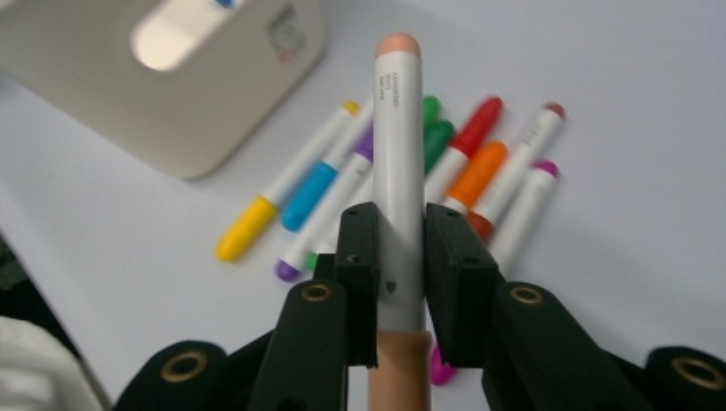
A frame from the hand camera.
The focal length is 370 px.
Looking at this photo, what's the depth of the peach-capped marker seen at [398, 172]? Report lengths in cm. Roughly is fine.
10
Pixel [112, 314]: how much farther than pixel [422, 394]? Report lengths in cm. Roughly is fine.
16
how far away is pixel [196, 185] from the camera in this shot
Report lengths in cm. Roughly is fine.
27
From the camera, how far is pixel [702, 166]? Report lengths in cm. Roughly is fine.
21
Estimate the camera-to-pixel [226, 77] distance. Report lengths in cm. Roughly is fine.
23
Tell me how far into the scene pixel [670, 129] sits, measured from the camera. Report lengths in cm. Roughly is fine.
22
